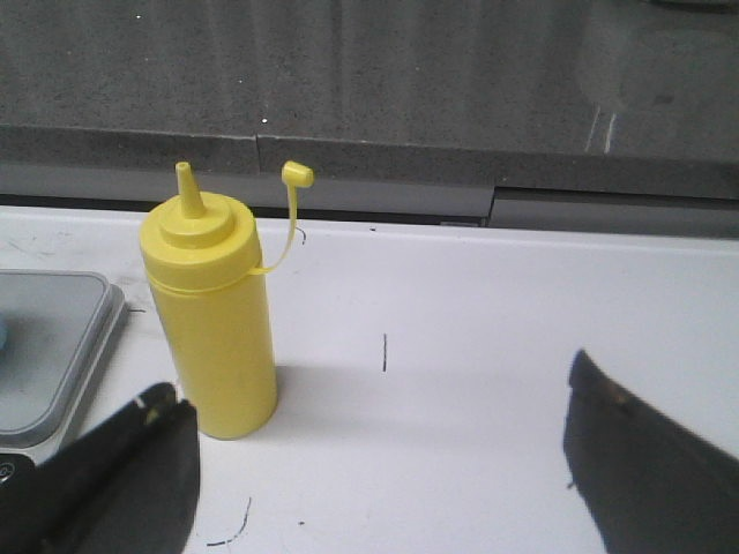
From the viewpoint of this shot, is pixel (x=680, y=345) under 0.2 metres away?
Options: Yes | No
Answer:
No
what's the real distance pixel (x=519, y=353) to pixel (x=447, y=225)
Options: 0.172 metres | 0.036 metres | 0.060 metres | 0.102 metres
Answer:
0.172 metres
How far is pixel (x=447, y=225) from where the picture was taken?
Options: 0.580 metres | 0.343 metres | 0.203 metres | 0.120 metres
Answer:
0.580 metres
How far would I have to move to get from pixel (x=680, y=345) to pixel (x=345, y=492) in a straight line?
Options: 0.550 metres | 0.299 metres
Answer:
0.299 metres
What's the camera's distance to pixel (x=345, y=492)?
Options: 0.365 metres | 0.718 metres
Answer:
0.365 metres
